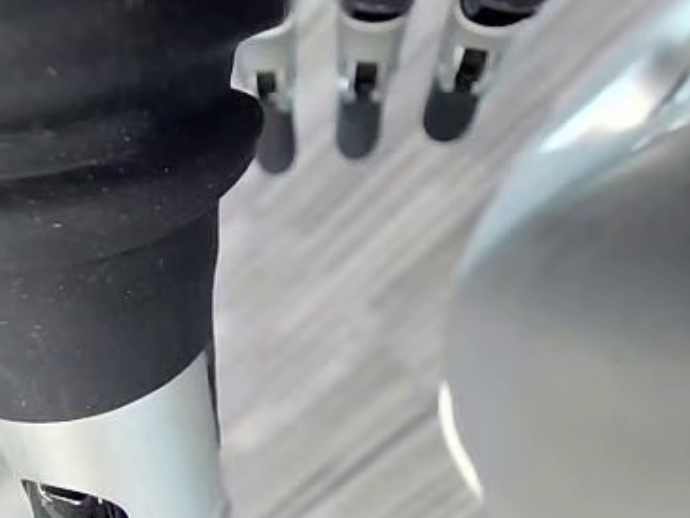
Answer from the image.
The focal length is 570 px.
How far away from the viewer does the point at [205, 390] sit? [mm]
80 mm
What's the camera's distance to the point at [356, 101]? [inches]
7.5 in
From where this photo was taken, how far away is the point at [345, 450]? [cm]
56.4 cm
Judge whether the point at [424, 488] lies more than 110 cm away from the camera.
no
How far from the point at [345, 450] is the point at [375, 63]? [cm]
46.9 cm
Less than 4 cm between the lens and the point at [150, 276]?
no
